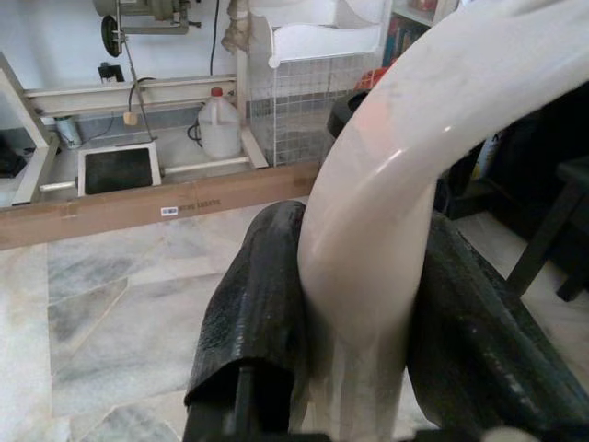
| pixel (488, 158) depth (from camera) | 117.9 centimeters |
| pixel (437, 71) depth value | 7.4 centimeters |
| pixel (437, 71) to pixel (206, 215) straight line | 116.3 centimeters |
| est. distance pixel (483, 163) to pixel (518, 265) | 50.7 centimeters |
| pixel (323, 49) depth estimate | 109.0 centimeters |
| measured depth of pixel (206, 215) | 119.3 centimeters |
